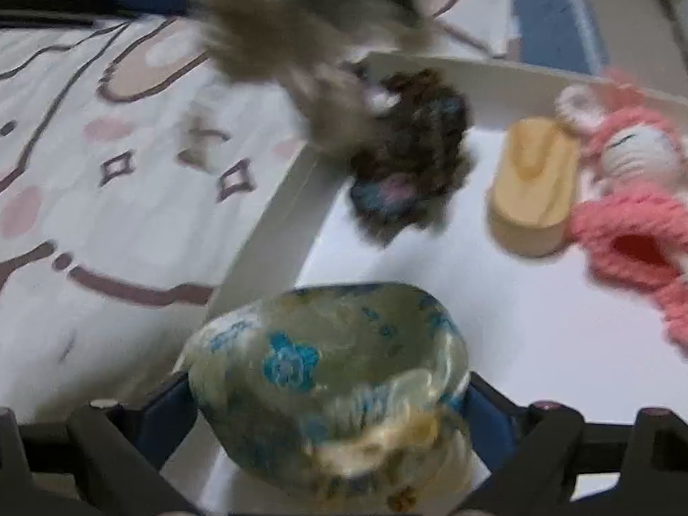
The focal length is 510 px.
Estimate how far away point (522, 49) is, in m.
0.351
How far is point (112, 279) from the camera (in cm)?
26.9
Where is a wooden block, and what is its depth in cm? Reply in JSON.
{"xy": [531, 199], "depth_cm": 23.7}
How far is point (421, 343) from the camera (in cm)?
11.7
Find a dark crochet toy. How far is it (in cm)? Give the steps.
Position in the image: (407, 178)
Opposite edges: (379, 239), (443, 82)
Size in the image = sqrt((443 - 379)**2 + (239 - 82)**2) = 170 px
Physical size ~ 9.0 cm
Distance = focal length * physical size / size in the image = 510 * 9.0 / 170 = 27.0 cm
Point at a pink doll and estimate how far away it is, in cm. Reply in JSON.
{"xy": [636, 233], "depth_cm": 19.9}
